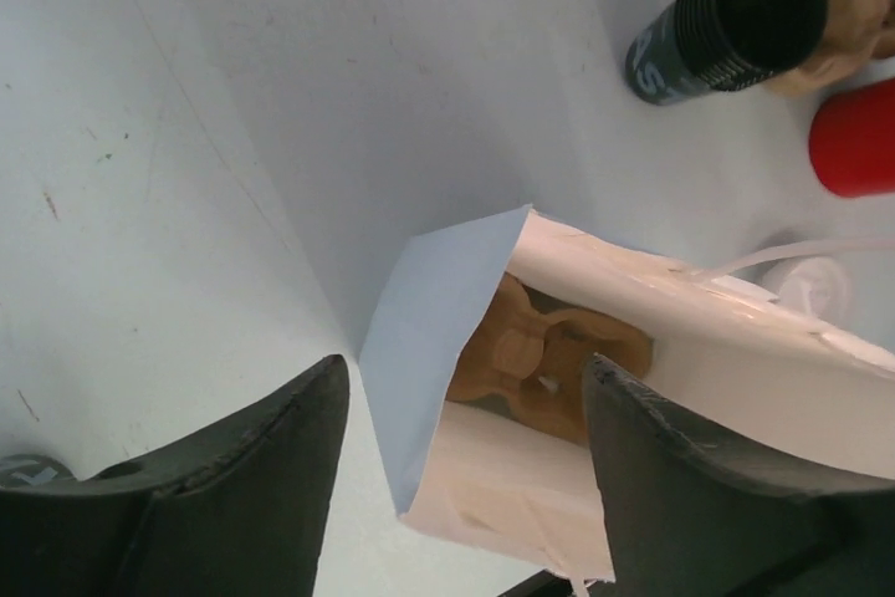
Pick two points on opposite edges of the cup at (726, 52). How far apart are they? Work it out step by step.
Real size: about 13.7 cm
Edges: (628, 52), (812, 52)
Size in the image = 812 - 628 = 184 px
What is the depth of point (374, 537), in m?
0.44
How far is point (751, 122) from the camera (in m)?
0.50
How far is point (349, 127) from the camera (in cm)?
40.9
